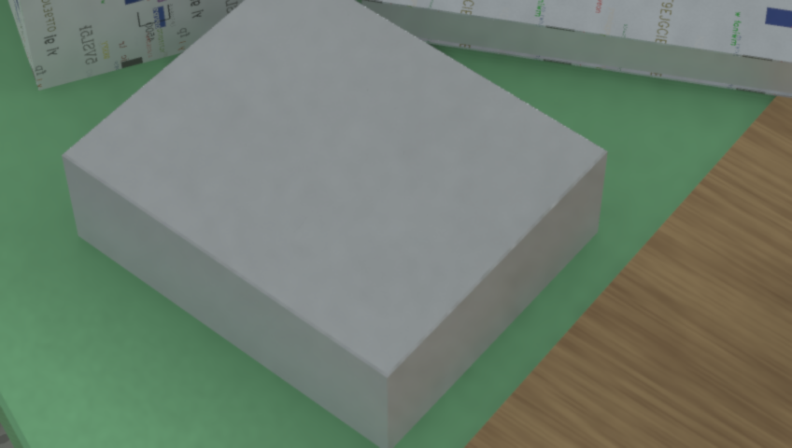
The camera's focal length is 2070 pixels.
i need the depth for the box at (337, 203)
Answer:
Its depth is about 28.2 in.
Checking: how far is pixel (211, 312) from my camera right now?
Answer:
I'd estimate 28.8 in.
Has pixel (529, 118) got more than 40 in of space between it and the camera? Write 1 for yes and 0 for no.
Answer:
0
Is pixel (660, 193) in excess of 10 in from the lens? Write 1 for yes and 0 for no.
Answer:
1
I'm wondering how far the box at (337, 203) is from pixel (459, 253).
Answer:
I'd say 1.9 in.
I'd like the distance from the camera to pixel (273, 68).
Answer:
29.7 in from the camera.
